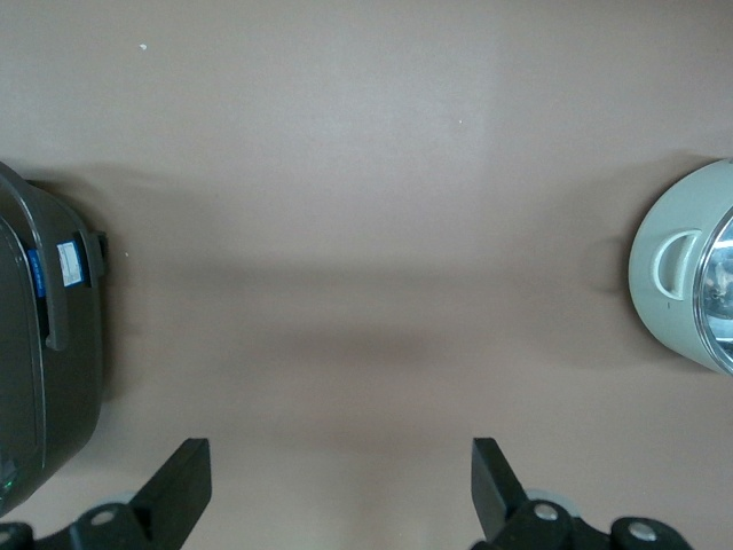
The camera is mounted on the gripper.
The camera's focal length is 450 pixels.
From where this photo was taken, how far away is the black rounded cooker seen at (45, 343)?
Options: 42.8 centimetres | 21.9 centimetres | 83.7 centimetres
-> 42.8 centimetres
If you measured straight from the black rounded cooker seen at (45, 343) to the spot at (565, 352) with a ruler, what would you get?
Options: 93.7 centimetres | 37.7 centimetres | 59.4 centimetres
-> 59.4 centimetres
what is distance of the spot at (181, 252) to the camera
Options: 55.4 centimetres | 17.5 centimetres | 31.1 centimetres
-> 55.4 centimetres
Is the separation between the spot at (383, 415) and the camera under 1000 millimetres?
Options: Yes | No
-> Yes
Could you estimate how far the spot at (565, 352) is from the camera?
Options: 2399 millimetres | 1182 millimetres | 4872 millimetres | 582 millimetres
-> 582 millimetres
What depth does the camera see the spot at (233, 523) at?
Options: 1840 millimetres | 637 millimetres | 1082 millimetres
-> 637 millimetres
